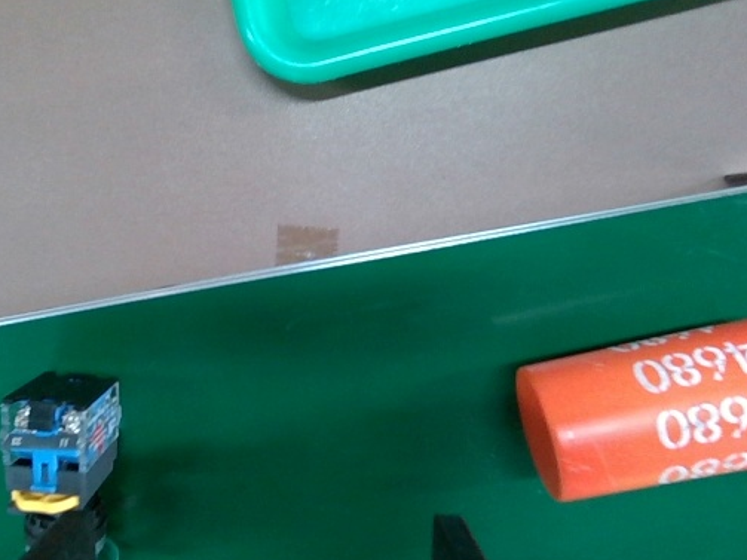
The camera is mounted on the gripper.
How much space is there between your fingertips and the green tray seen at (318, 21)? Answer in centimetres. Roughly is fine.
21 centimetres
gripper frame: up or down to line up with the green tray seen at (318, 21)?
up
